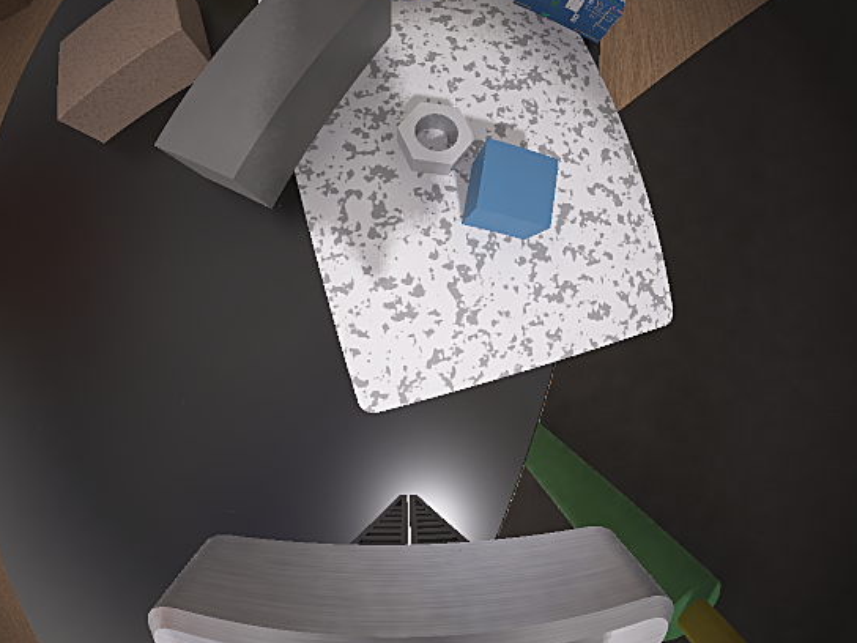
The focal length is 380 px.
For alignment with the block at (279, 81), the direction of travel is left.
Compared with the fingertips, the box at (131, 57) sits off to the side by 170 mm left.
The scene depth at the box at (574, 2) is 161 mm.
Measured along the approach axis, the fingertips are short of the cube at (511, 191) by 63 mm.
To aim the arm at the cube at (511, 191), jog it 52 mm right and 127 mm up.
The Euclidean distance from the gripper fingertips to the nut is 202 mm.
To be level with the box at (131, 57), the gripper must still advance 40 mm.
